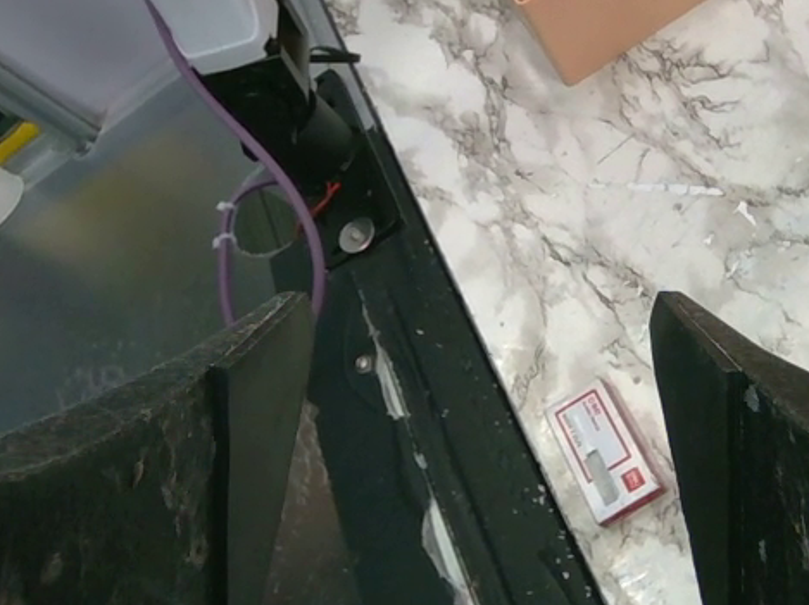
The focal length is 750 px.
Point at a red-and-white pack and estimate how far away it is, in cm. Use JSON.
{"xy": [616, 478], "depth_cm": 38.0}
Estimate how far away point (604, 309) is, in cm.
44.5
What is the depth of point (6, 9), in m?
0.694
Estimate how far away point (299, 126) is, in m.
0.532
